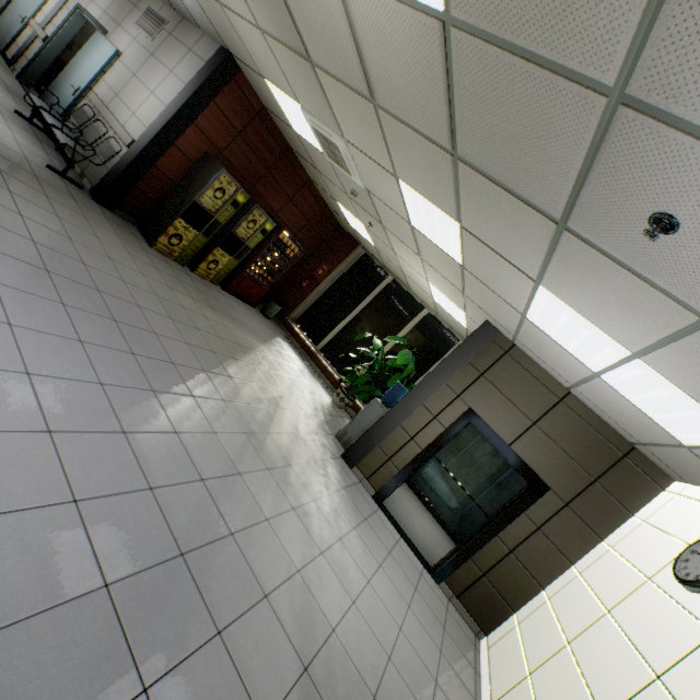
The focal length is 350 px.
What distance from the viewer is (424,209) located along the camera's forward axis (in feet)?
13.6

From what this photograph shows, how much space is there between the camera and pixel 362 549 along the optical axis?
409 centimetres

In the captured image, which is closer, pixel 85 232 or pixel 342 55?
pixel 342 55

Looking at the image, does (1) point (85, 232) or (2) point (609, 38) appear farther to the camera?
(1) point (85, 232)

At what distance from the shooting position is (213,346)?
5.20m

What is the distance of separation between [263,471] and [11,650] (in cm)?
236

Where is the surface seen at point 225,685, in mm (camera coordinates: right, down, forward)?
(-658, 1778, 1856)

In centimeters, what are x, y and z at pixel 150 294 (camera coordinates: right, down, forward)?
(-274, -76, 481)

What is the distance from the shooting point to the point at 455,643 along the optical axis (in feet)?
13.6

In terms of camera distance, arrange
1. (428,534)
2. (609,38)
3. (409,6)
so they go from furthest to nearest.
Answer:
(428,534), (409,6), (609,38)

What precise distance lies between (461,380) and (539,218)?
3.37 m

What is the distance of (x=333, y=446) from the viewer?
19.6 feet

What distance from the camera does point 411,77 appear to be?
247cm

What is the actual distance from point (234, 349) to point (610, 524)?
5.90 m

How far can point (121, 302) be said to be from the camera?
404 centimetres

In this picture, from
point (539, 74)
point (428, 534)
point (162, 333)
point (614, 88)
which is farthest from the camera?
point (428, 534)

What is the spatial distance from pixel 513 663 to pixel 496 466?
12.9 ft

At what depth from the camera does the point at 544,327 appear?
13.2ft

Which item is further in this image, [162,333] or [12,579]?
[162,333]

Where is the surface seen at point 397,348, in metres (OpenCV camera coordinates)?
(1.22, -0.04, 9.01)

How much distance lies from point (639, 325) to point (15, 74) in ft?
41.7

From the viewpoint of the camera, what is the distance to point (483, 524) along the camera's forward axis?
5129 millimetres

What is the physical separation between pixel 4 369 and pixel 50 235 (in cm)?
247
